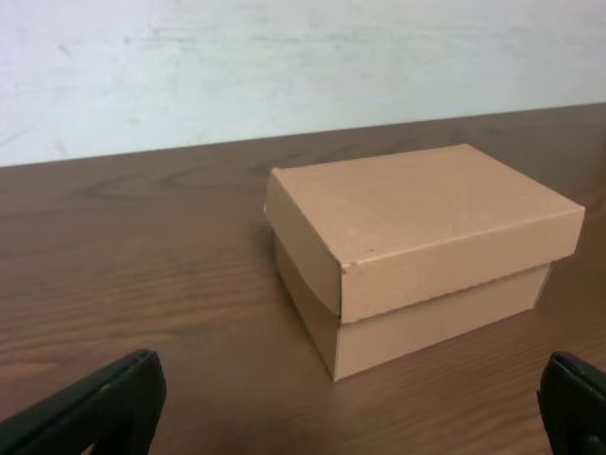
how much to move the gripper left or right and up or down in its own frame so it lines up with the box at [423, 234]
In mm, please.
Move the gripper 47 millimeters to the right and 43 millimeters down.

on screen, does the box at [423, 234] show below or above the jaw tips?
The box at [423, 234] appears above the jaw tips in the image.

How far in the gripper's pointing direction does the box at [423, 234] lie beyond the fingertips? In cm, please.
15.6 centimeters or so.

